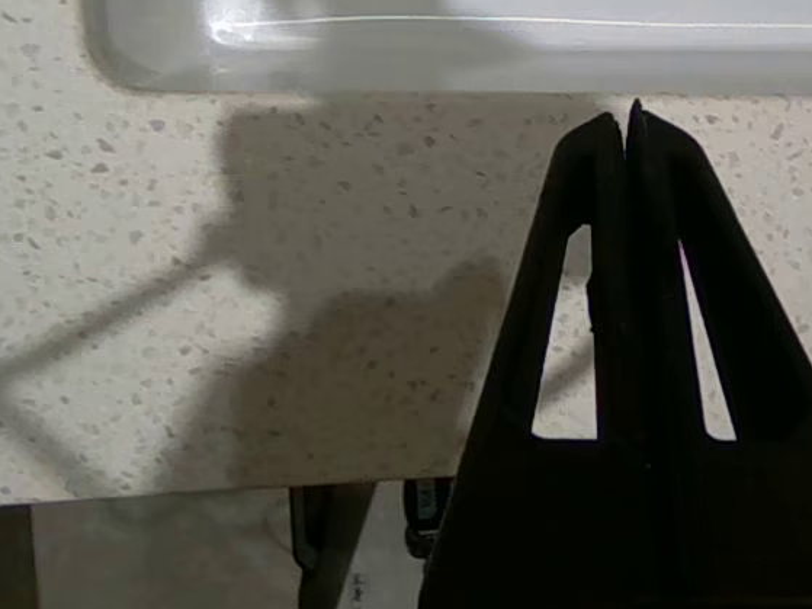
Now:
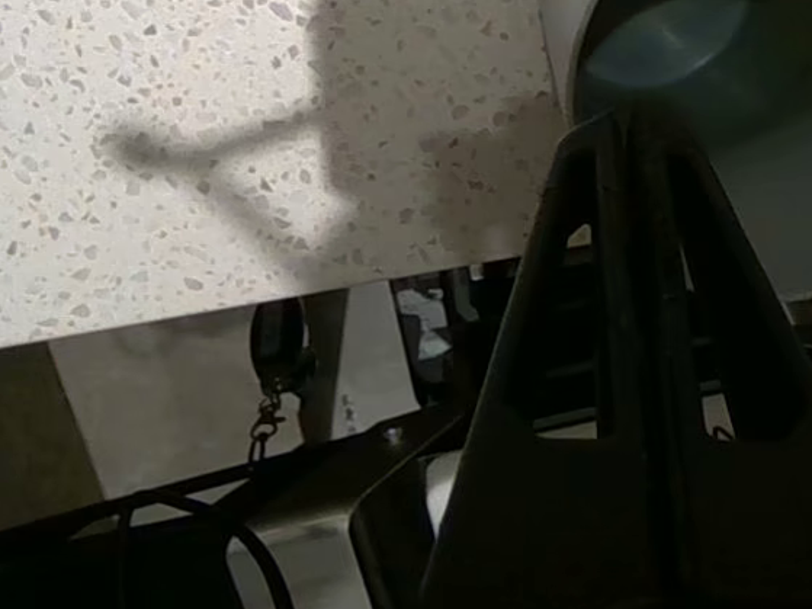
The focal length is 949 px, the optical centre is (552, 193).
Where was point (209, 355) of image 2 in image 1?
[194, 518]
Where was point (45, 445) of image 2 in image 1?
[6, 597]
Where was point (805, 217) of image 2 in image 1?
out of view
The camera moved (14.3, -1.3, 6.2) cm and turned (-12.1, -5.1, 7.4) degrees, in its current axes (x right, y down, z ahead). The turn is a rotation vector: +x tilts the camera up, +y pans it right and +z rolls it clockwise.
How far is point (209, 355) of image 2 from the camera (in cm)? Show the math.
In image 1: (194, 518)
Lens distortion: small
Without the rotation = (194, 518) rotated by (12.1, 5.1, -7.4) degrees = (332, 335)
Parallax in x = 332 − 209 = 123 px
Pixels from centre = 332 − 552 = -220 px
Depth = (focal length × move right − pixels from centre × move ahead) ÷ parallax = (949 × 14.3 − (-220) × 6.2) ÷ 123 = (13570.7 − (-1364)) ÷ 123 = 14934.7 ÷ 123 = 121.4 cm
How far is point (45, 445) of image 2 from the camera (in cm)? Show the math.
In image 1: (6, 597)
Lens distortion: small
Without the rotation = (6, 597) rotated by (12.1, 5.1, -7.4) degrees = (183, 419)
Parallax in x = 183 − 45 = 138 px
Pixels from centre = 183 − 552 = -369 px
Depth = (focal length × move right − pixels from centre × move ahead) ÷ parallax = (949 × 14.3 − (-369) × 6.2) ÷ 138 = (13570.7 − (-2287.8)) ÷ 138 = 15858.5 ÷ 138 = 114.9 cm
